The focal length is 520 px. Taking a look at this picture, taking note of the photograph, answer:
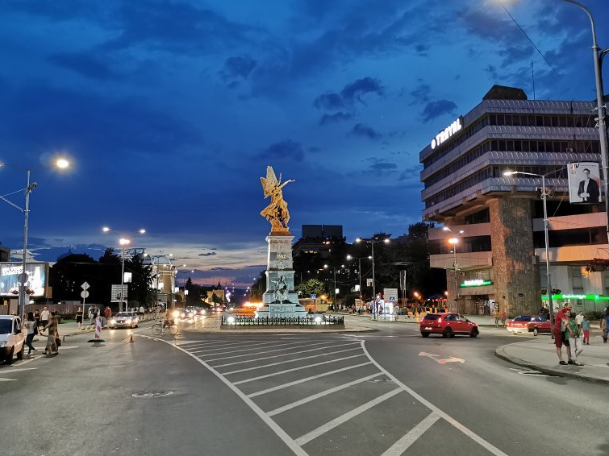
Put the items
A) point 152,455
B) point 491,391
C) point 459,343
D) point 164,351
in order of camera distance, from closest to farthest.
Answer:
point 152,455
point 491,391
point 164,351
point 459,343

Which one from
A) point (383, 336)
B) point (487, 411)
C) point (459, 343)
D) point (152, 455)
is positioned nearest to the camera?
point (152, 455)

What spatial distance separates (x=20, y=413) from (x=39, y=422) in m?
1.05

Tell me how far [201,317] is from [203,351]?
2324 inches

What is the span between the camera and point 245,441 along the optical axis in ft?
24.3

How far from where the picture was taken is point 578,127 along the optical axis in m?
66.7

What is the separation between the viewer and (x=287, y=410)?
31.1 feet

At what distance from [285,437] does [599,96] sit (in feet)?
41.4

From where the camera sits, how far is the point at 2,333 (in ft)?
59.5

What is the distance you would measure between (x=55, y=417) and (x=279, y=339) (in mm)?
19884

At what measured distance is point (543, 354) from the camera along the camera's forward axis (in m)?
19.9

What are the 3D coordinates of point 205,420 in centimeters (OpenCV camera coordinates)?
(-167, 324, 870)

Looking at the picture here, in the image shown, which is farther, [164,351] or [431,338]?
[431,338]

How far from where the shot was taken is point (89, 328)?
41.5 metres

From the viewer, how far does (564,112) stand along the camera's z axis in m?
66.7

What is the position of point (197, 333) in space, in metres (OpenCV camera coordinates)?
(-7.48, 7.33, 35.96)

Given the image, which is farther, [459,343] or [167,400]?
[459,343]

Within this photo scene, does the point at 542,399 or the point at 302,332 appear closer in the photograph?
the point at 542,399

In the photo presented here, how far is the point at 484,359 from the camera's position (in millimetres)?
18952

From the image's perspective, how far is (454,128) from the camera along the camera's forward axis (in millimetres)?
74545

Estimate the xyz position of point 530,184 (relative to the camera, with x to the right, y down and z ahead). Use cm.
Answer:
(2749, -537, 6456)

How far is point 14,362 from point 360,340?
53.3ft

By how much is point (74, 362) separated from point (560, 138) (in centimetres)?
6437
